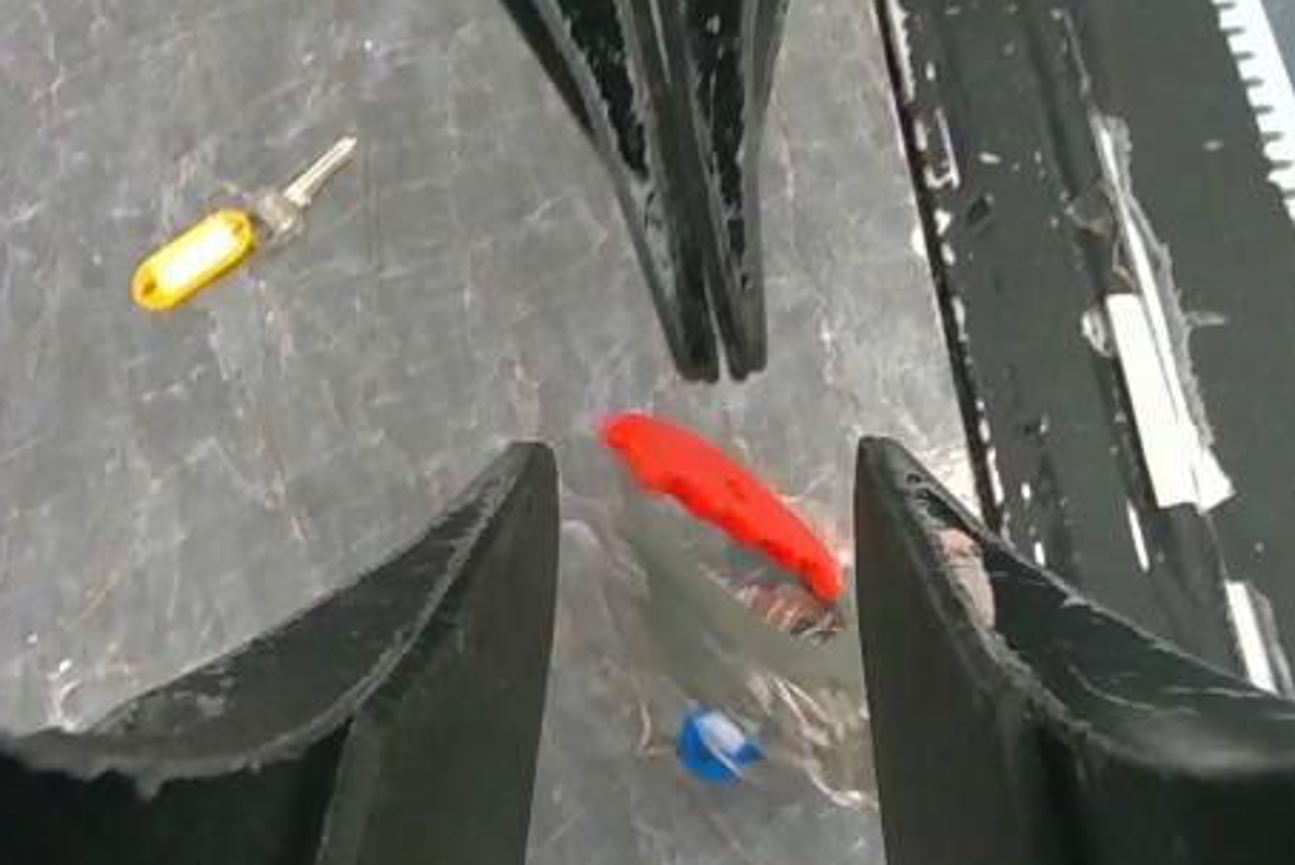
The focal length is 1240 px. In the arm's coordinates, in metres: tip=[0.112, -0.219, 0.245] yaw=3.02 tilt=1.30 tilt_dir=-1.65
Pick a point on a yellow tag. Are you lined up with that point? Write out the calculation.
Yellow tag: pixel (198, 255)
Going straight down, the gripper lands at: (841, 692)
Error right in the picture ~ -0.223 m
Error up in the picture ~ 0.155 m
Picture right, in the arm's axes = (cos(yaw), sin(yaw)) = (cos(3.02), sin(3.02)) = (-0.993, 0.121)
Picture up, in the arm's axes = (-sin(yaw), cos(yaw)) = (-0.121, -0.993)
Move = error right * picture right + error up * picture up = -0.223 * (-0.993, 0.121) + 0.155 * (-0.121, -0.993) = (0.203, -0.181) m
Goal = tip + move = (0.112, -0.219) + (0.203, -0.181) = (0.315, -0.400) m
Length of the move = sqrt(0.203**2 + (-0.181)**2) = 0.272 m
Lined up (within 0.02 m)? 0.272 >= 0.02, so no
